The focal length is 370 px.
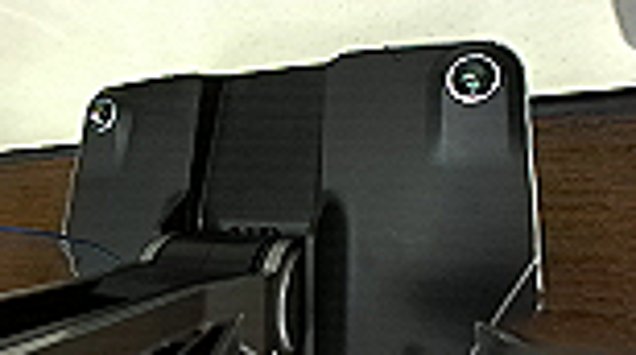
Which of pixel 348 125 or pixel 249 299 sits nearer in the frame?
pixel 249 299

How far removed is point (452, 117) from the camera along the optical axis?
41.8 cm

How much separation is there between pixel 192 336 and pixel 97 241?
1.274 ft

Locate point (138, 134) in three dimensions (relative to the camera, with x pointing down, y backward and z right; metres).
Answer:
(-0.067, -0.566, -0.275)

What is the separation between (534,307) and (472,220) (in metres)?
0.102

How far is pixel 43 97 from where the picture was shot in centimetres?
103.6

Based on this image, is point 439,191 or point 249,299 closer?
point 249,299

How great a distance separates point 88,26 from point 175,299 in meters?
1.039

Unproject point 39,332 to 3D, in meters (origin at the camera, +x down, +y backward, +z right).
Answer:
(0.074, -0.177, -0.133)

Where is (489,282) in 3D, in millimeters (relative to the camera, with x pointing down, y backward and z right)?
(108, -385, 175)

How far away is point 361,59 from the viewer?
0.462 meters

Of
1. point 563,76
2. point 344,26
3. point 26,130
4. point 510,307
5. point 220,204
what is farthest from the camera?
point 26,130

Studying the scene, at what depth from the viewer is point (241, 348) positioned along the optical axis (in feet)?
0.988

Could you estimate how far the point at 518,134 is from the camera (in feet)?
1.305

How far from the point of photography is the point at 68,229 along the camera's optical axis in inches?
22.51

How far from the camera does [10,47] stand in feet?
3.640

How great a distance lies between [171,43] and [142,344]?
0.846 meters

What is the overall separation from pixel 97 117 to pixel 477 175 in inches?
21.79

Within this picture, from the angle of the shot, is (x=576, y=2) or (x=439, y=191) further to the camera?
(x=576, y=2)

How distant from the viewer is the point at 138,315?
0.745 feet

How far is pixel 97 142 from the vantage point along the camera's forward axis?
58.9 centimetres

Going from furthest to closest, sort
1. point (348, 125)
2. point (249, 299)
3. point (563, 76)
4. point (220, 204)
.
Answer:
point (563, 76), point (220, 204), point (348, 125), point (249, 299)

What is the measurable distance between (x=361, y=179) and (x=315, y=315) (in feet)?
0.521
